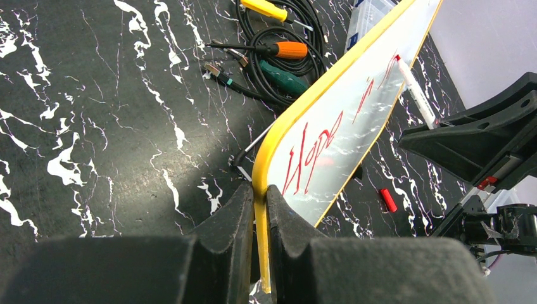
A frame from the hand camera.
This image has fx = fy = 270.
Compared to the white marker at pixel (423, 107), is the whiteboard at pixel (323, 134) more to the left or to the right in this photo? -> left
Compared with the whiteboard at pixel (323, 134), is the white marker at pixel (423, 107) farther from the camera or closer to it? -> farther
